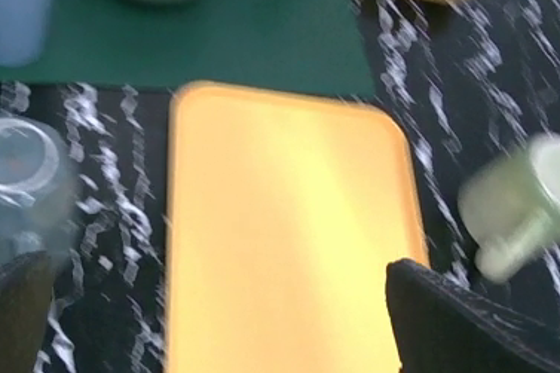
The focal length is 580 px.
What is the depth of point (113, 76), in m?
0.502
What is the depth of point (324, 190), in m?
0.508
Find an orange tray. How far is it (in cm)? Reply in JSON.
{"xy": [293, 195], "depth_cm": 49.7}
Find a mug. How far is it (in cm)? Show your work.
Location: (538, 195)
Edge pixels: (501, 158), (554, 244)
Size in the image = sqrt((554 - 501)^2 + (244 - 158)^2) = 101 px
True size: about 8.4 cm
Depth = focal length * true size / size in the image = 580 * 8.4 / 101 = 48.2 cm
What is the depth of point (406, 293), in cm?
13.6
